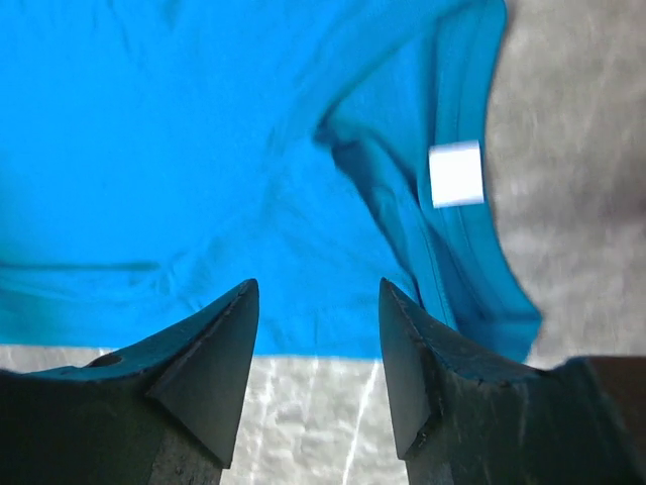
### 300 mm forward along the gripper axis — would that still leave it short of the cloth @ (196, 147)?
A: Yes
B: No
B: No

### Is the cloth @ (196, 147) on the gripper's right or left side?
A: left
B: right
A: left

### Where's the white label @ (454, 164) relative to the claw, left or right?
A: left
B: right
B: right

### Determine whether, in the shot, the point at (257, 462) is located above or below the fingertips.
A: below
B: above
A: below

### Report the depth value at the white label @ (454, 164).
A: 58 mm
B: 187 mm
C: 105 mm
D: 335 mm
B: 187 mm

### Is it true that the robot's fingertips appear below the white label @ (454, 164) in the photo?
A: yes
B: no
A: yes

